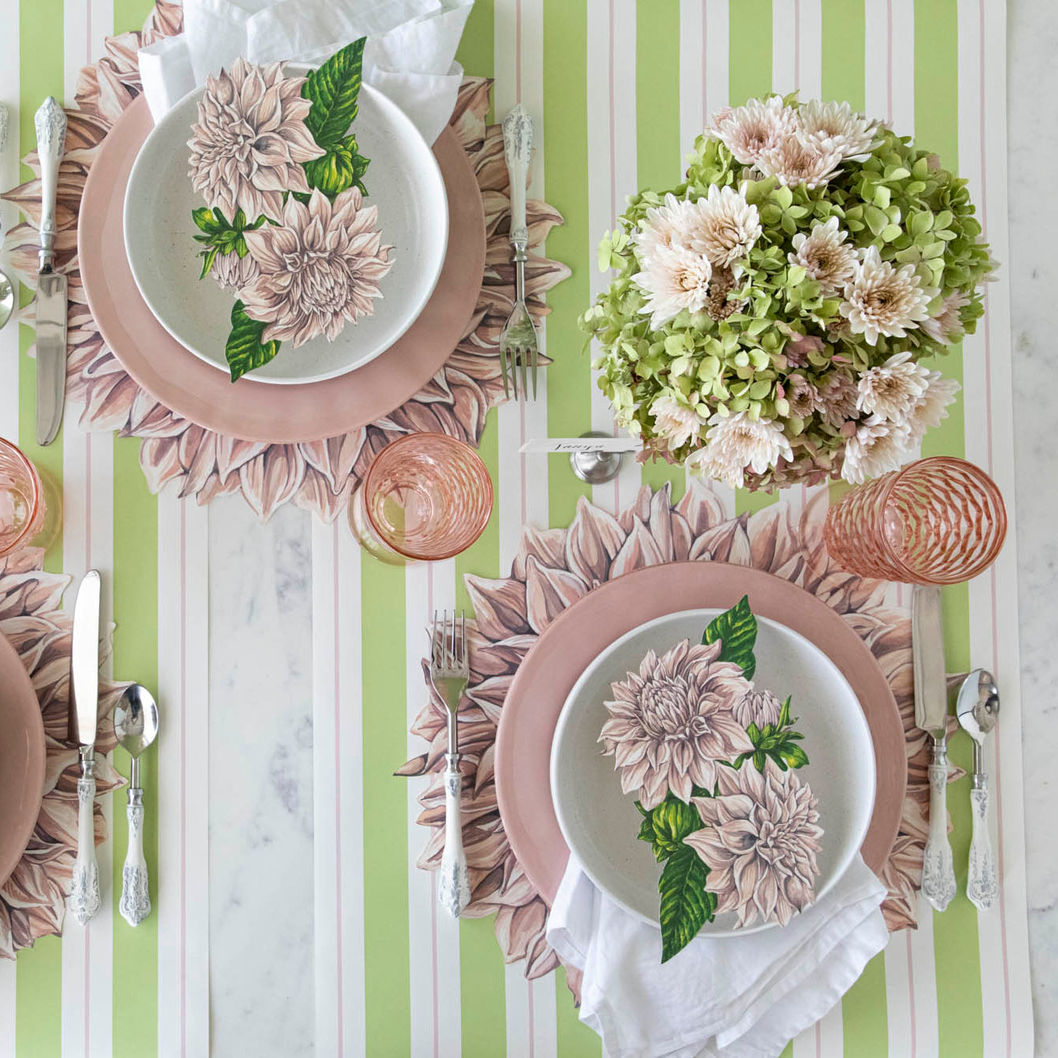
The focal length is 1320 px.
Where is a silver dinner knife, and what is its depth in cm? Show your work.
Location: (86, 737)
Endpoints: (82, 921), (92, 569)
Apparent size = √((92 − 82)² + (921 − 569)²) = 352 px
Physical size ≈ 24.1 cm
Depth = focal length × physical size / apparent size = 1320 × 24.1 / 352 = 90.4 cm
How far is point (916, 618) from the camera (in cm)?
93.3
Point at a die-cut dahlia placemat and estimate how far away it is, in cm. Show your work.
Location: (568, 581)
Endpoints: (403, 771), (882, 581)
Apparent size = √((882 − 403)² + (771 − 581)²) = 515 px
Physical size ≈ 36.4 cm
Depth = focal length × physical size / apparent size = 1320 × 36.4 / 515 = 93.3 cm
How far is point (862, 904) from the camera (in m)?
0.879
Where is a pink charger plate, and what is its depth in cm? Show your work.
Location: (251, 394)
Endpoints: (86, 293), (461, 337)
Apparent size = √((461 − 86)² + (337 − 293)²) = 378 px
Physical size ≈ 26.0 cm
Depth = focal length × physical size / apparent size = 1320 × 26.0 / 378 = 90.8 cm
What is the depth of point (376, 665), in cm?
93.0
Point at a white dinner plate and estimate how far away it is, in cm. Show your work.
Location: (618, 813)
Endpoints: (555, 797), (866, 724)
Apparent size = √((866 − 555)² + (797 − 724)²) = 319 px
Physical size ≈ 21.8 cm
Depth = focal length × physical size / apparent size = 1320 × 21.8 / 319 = 90.2 cm
